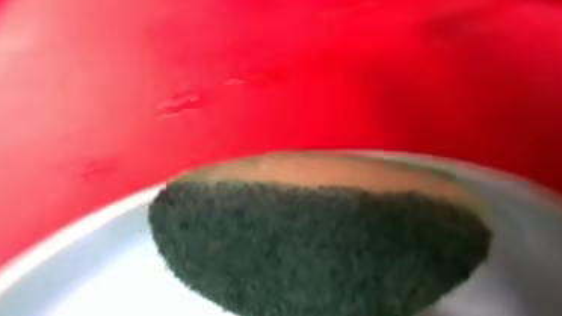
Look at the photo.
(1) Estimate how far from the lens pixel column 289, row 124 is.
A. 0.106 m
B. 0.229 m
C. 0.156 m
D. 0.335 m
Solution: A
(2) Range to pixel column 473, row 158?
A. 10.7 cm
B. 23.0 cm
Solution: A
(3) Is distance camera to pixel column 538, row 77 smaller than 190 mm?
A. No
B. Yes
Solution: B
